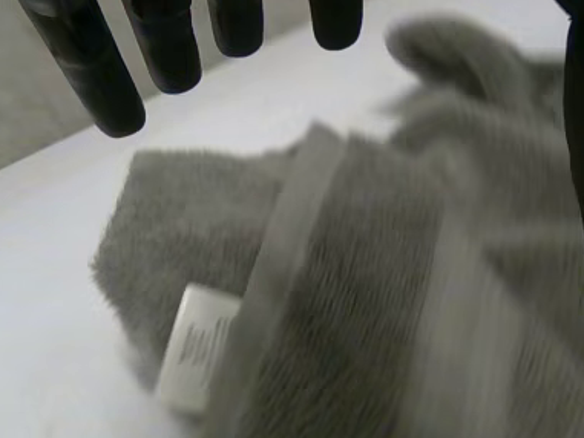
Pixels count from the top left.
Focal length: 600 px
Where in the image can you see the white label? (Use 'unknown' if it's out of view.) Answer: (x=196, y=345)
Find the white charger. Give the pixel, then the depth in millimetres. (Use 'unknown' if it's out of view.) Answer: unknown
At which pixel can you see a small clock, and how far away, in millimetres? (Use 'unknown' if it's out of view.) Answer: unknown
